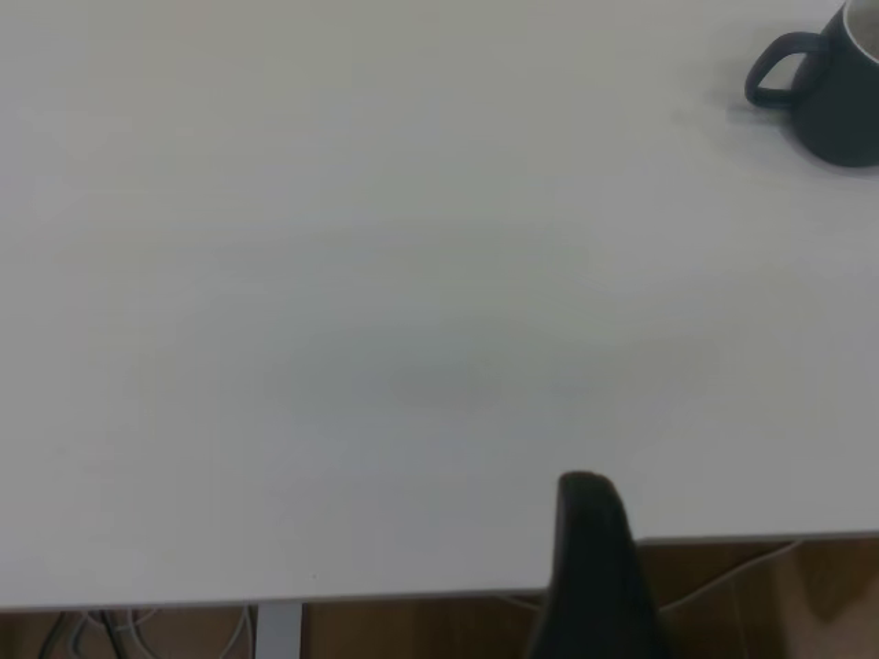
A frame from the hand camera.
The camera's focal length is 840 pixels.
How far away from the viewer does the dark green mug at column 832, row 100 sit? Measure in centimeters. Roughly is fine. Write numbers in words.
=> Fifty-three centimetres.
